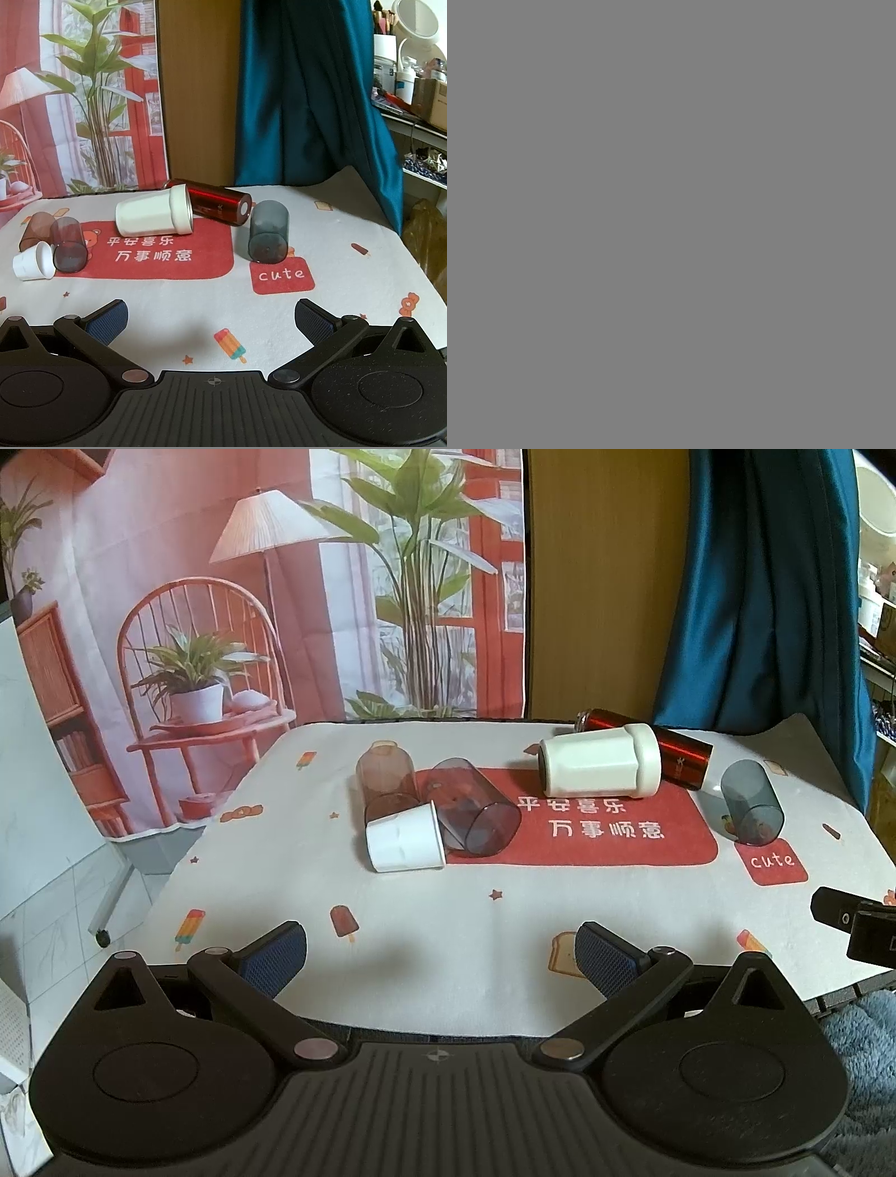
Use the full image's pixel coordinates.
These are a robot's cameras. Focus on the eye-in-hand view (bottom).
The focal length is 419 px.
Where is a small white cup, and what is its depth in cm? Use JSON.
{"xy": [404, 837], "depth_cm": 37.5}
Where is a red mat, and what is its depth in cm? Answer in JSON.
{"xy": [606, 830], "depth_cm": 44.1}
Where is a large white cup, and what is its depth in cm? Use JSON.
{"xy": [600, 760], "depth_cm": 43.9}
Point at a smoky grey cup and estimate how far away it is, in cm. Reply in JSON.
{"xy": [476, 813], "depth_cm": 38.4}
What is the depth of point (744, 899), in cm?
34.2
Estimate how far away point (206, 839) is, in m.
0.462
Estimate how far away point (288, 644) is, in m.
0.744
